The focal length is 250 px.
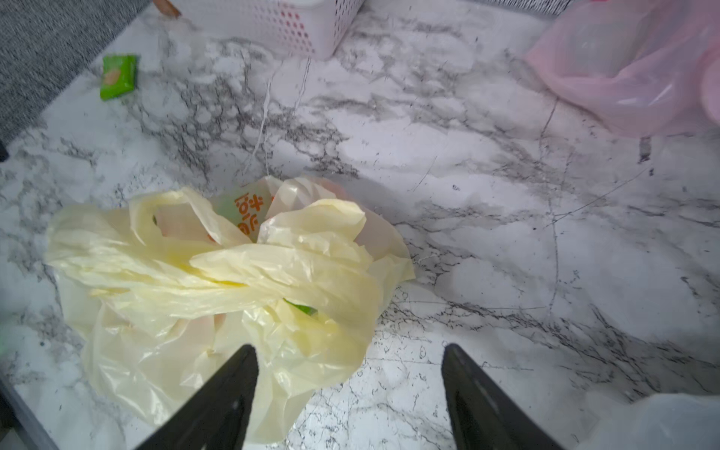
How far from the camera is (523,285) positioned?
0.816 feet

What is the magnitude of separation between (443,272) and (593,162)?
20.7 centimetres

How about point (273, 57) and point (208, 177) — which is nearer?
point (208, 177)

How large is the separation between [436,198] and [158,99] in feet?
1.489

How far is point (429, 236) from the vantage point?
27.8 cm

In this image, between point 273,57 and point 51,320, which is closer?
point 51,320

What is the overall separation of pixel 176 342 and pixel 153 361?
0.073 feet

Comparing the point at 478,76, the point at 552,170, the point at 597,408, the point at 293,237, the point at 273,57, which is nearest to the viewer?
the point at 293,237

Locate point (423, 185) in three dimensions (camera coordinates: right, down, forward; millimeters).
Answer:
(86, -36, 300)

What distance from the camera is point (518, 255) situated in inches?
10.19

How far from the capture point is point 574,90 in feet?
0.847

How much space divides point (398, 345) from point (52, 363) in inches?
15.18

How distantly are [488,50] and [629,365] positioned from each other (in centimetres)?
37.0

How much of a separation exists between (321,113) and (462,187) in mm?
212

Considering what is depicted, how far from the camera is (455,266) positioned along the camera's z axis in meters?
0.264

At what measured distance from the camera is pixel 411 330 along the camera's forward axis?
0.249 meters

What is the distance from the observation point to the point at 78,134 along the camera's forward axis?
0.403m

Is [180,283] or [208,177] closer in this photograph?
[180,283]

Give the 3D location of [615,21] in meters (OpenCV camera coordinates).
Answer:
(0.252, -0.173, 0.239)

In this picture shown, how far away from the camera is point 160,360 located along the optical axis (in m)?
0.167

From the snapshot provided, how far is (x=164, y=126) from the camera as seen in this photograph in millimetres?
385

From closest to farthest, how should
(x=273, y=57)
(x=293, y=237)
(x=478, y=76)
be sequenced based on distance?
(x=293, y=237) → (x=478, y=76) → (x=273, y=57)

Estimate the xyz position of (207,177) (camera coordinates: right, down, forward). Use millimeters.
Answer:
(-195, -51, 345)
